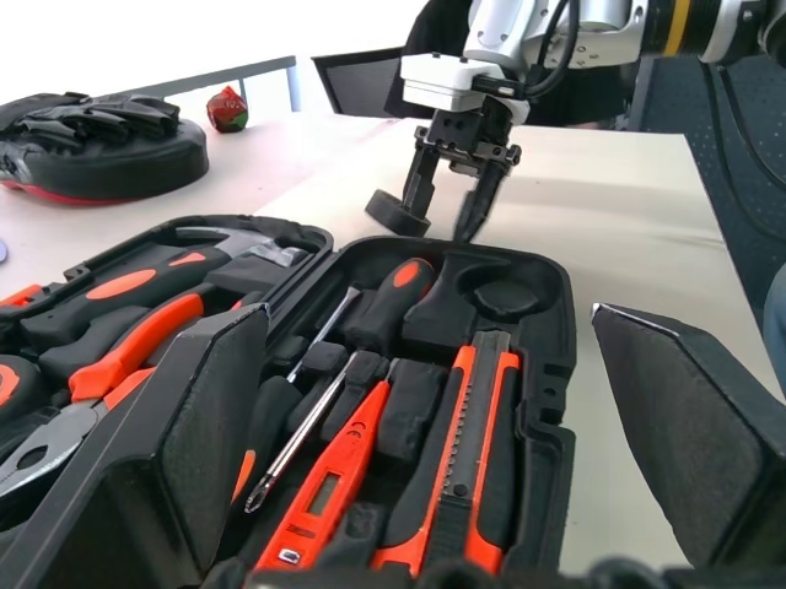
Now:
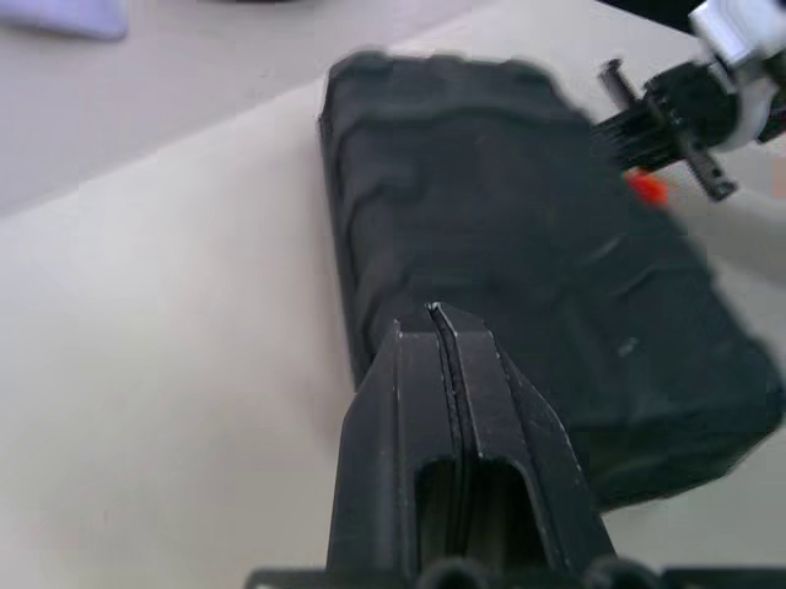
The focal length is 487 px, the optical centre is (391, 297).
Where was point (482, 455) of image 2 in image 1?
on the gripper
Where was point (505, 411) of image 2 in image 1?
on the gripper
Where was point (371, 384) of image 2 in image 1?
on the gripper
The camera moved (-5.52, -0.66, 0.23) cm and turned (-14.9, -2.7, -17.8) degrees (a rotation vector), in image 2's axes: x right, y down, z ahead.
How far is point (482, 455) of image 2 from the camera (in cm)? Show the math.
Same point in image 1: it moves with the camera, so can't triangulate
Estimated depth: about 5.9 cm
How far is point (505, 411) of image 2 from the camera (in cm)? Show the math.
Same point in image 1: it moves with the camera, so can't triangulate
Estimated depth: about 6.4 cm
